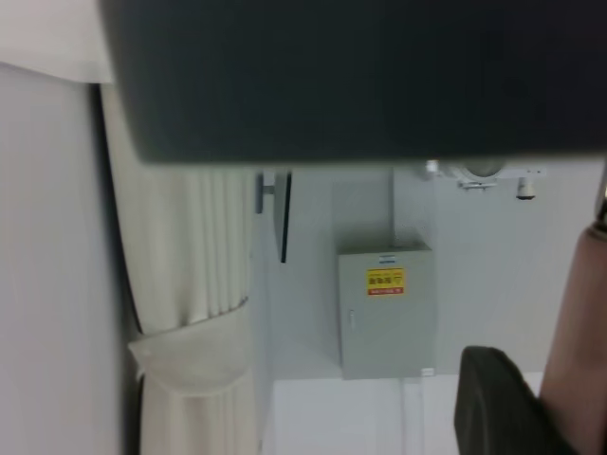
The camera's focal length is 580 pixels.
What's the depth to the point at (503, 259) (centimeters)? 313.8 cm
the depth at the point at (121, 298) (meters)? 0.778 m
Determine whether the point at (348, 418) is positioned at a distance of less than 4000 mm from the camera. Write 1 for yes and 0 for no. 1
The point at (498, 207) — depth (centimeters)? 309.5 cm
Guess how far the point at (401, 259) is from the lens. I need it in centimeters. 312.7 cm
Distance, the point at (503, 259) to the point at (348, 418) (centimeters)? 125.0 cm
